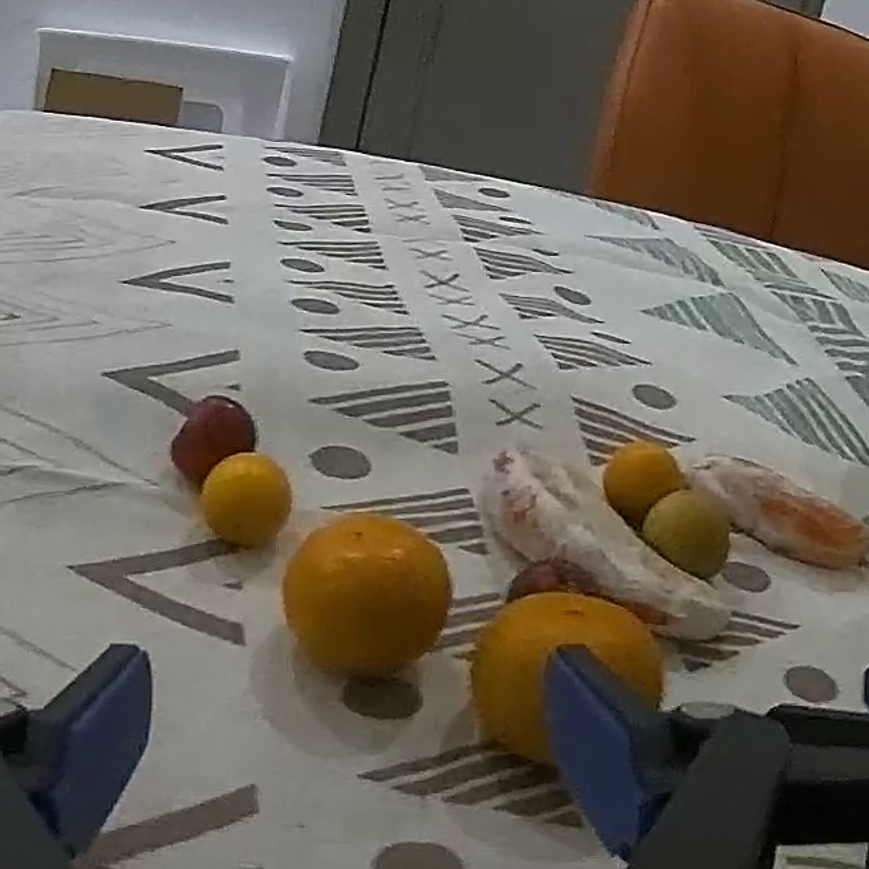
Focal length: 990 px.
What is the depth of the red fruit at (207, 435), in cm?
26.7
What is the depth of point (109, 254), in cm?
38.8
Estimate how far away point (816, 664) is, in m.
0.26
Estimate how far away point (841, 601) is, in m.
0.28
